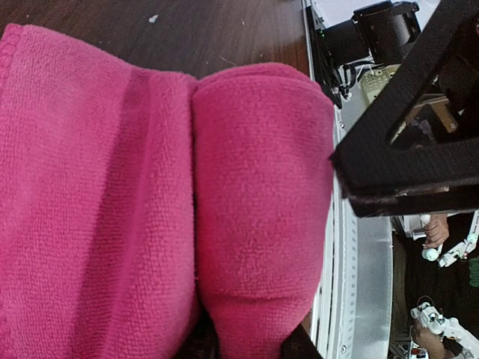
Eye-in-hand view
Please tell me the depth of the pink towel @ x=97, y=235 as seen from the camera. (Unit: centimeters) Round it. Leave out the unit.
6
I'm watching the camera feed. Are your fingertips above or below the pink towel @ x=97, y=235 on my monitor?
below
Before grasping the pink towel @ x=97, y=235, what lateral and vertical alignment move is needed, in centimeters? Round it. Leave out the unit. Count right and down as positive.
-4, -5
